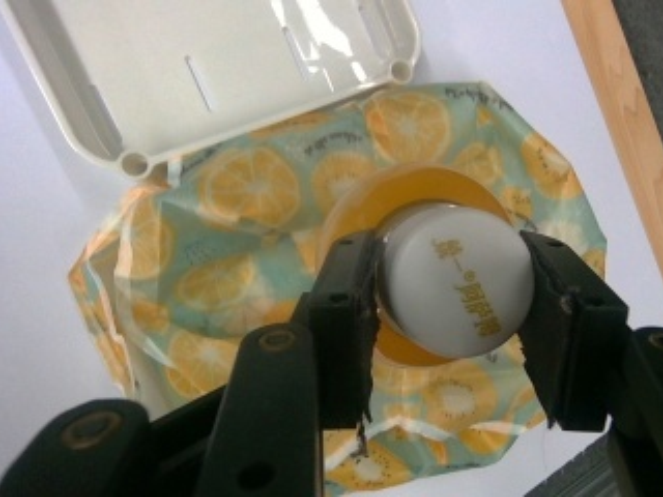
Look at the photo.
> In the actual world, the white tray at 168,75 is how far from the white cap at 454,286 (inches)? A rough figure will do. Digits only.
10
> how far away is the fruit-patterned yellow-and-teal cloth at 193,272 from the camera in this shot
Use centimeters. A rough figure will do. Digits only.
25
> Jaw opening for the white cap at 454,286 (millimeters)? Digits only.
31
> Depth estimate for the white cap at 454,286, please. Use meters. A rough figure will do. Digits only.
0.09
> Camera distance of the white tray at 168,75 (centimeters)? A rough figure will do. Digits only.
27
